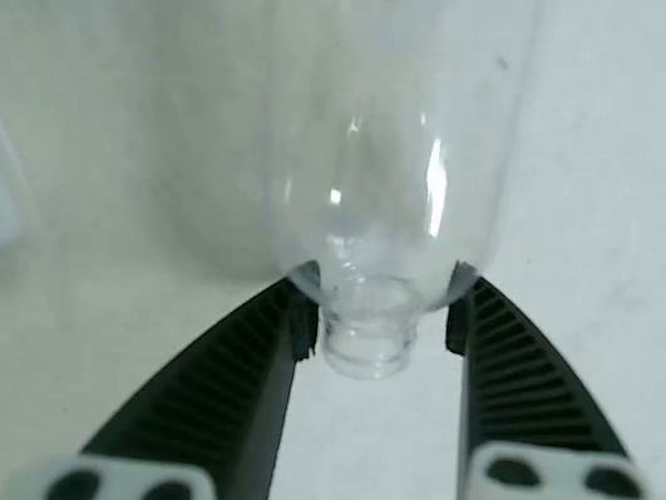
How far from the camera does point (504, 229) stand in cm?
14.9

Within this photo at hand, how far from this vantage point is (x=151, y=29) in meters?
0.106

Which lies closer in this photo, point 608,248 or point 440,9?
point 440,9

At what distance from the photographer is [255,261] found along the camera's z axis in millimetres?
133

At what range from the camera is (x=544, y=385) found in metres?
0.096

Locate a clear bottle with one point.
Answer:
[383,157]

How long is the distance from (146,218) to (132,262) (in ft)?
0.035

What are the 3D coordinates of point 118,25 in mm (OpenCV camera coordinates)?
(-39, -41, 104)

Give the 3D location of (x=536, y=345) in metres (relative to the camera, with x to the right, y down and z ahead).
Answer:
(0.039, 0.018, 0.106)

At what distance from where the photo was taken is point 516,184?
5.67 inches

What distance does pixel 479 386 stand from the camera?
98 millimetres

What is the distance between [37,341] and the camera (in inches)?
4.96

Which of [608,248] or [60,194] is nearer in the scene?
[60,194]

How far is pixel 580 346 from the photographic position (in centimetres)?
17.7

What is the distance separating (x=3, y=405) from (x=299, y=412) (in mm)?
69

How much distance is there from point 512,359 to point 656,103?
0.087 m

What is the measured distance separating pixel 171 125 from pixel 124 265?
0.032 meters
